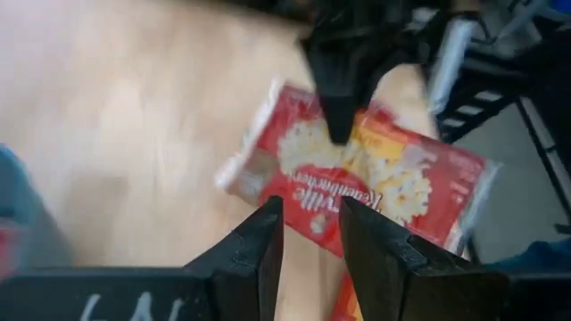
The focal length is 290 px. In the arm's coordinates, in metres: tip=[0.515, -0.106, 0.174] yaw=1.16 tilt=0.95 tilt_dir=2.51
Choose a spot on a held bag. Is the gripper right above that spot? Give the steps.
Held bag: at (375, 178)
Going straight down, the gripper lands at: (243, 287)
Offset right in the image ≈ 0.068 m
Offset up in the image ≈ 0.055 m
Image right, in the arm's axes = (cos(yaw), sin(yaw)) = (cos(1.16), sin(1.16)) = (0.399, 0.917)
Image up, in the arm's axes = (-sin(yaw), cos(yaw)) = (-0.917, 0.399)
Move = offset right × image right + offset up × image up = 0.068 × (0.399, 0.917) + 0.055 × (-0.917, 0.399) = (-0.023, 0.084) m
New position = tip + move = (0.515, -0.106) + (-0.023, 0.084) = (0.492, -0.022) m
Length of the move = √((-0.023)² + 0.084²) = 0.087 m
Lined up (within 0.02 m)? 0.087 ≥ 0.02, so no
